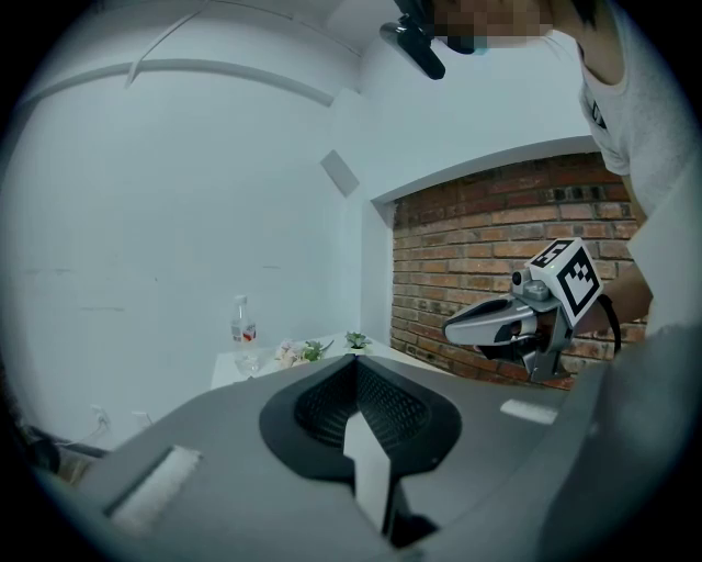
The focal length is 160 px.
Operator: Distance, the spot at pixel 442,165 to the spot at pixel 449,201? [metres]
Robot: 0.18 m.
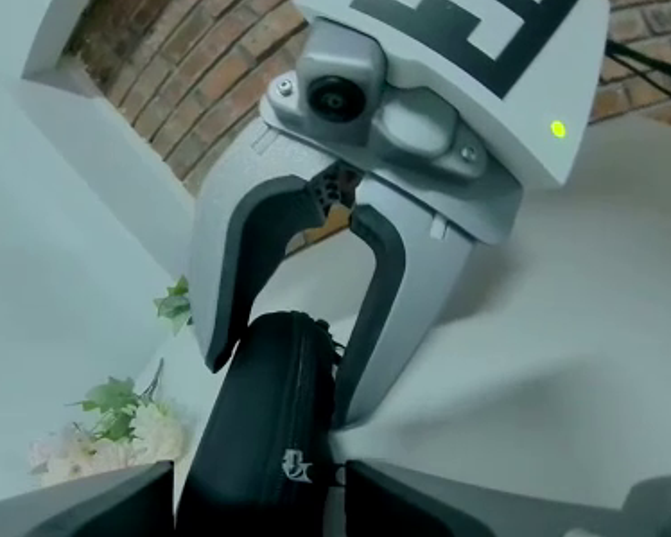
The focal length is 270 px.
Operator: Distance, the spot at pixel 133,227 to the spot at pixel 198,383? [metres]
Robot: 0.37 m.
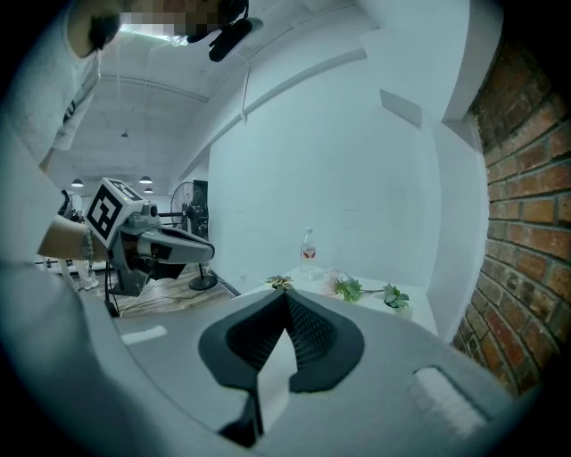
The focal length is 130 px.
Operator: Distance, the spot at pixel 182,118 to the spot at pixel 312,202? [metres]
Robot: 3.75 m.
